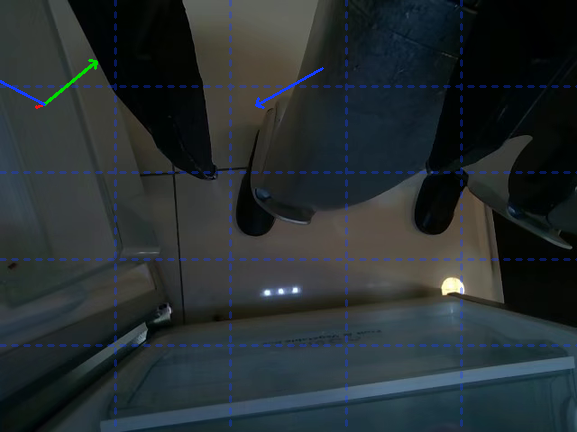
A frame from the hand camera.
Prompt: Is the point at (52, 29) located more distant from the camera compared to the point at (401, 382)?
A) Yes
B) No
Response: B) No

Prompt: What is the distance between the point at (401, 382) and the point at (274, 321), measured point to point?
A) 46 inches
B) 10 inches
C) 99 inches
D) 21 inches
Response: B) 10 inches

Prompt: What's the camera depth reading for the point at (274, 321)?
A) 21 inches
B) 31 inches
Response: A) 21 inches

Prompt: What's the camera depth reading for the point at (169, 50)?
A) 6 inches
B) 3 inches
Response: B) 3 inches

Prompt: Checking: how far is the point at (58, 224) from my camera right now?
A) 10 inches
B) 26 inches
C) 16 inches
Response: A) 10 inches

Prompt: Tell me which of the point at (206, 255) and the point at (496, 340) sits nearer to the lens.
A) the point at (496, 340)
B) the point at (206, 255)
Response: A) the point at (496, 340)

